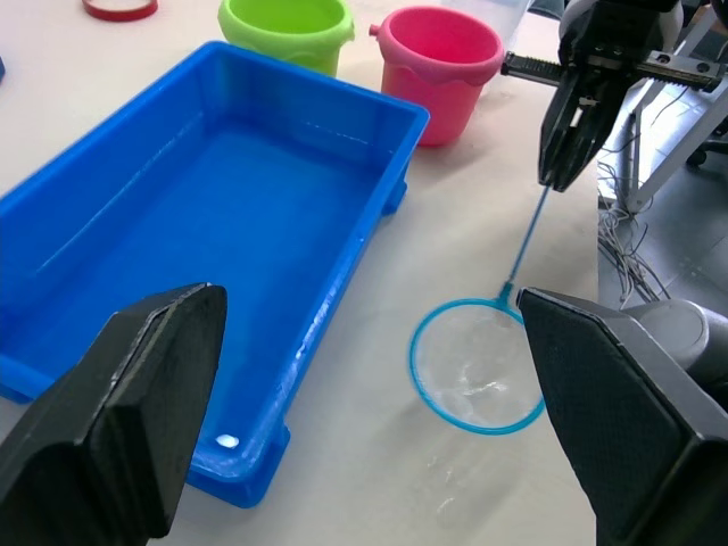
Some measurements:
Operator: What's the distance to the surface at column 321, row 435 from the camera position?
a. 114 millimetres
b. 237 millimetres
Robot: b.
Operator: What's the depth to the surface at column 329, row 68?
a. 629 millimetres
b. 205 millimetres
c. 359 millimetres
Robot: c.
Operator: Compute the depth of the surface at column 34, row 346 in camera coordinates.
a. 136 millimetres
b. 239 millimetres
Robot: b.
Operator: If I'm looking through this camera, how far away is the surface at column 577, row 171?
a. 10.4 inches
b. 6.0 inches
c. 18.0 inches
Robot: a.
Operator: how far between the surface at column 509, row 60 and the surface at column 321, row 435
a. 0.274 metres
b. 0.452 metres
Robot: a.
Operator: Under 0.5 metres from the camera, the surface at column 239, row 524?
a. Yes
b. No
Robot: a.
